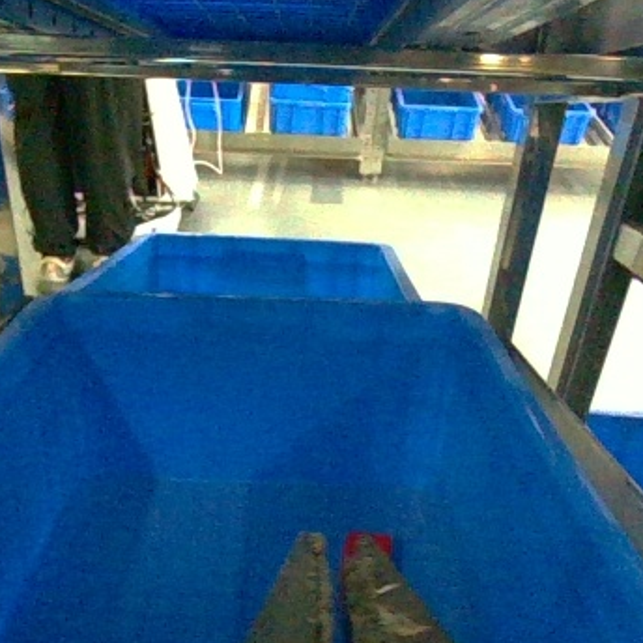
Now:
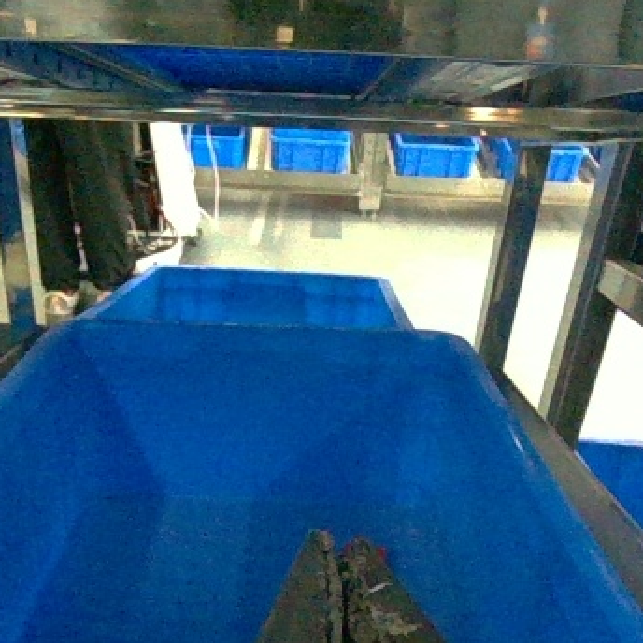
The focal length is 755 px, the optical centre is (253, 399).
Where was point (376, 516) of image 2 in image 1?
[381, 498]
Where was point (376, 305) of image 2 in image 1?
[380, 274]
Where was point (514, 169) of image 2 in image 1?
[525, 130]
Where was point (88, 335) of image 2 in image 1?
[73, 309]
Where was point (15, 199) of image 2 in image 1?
[0, 163]
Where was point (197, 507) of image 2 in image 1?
[192, 489]
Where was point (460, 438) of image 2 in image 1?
[472, 417]
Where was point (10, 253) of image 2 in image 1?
out of view
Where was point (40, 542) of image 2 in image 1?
[22, 532]
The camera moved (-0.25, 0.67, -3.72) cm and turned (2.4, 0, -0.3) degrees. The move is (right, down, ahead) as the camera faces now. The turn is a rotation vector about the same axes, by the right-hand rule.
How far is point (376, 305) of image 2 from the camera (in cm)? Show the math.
In image 1: (380, 274)
Lens distortion: small
Without the rotation = (380, 274) rotated by (-2.4, 0, 0.3) degrees = (380, 307)
Parallax in x = 380 − 376 = 4 px, too small to triangulate
Depth by eye ≈ 99.0 cm
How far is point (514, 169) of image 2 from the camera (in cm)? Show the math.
In image 1: (525, 130)
Lens distortion: small
Without the rotation = (525, 130) rotated by (-2.4, 0, 0.3) degrees = (523, 167)
Parallax in x = 523 − 514 = 9 px, too small to triangulate
Depth by eye ≈ 95.2 cm
